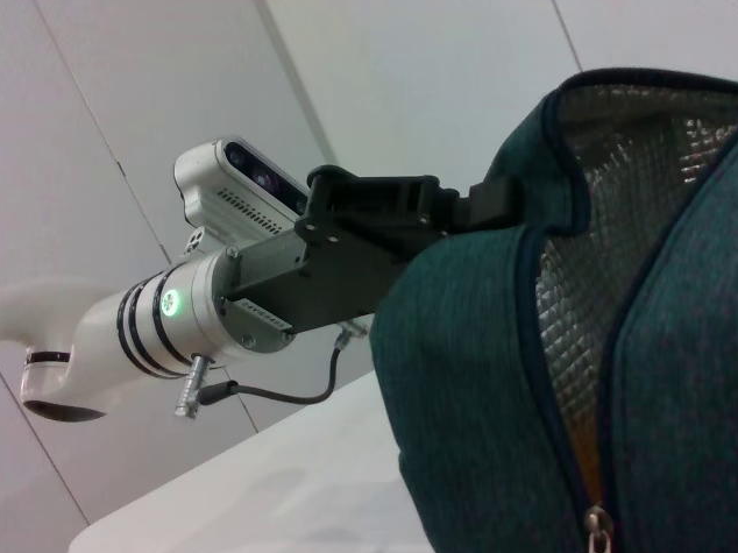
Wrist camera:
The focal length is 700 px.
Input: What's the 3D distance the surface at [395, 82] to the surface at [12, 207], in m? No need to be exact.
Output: Around 0.75 m.
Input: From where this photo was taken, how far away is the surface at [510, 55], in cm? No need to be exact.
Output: Around 61 cm.
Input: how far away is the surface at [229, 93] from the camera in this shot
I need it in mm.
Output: Around 1262 mm.
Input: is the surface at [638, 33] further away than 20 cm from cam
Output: Yes.
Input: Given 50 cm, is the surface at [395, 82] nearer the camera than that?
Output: No.
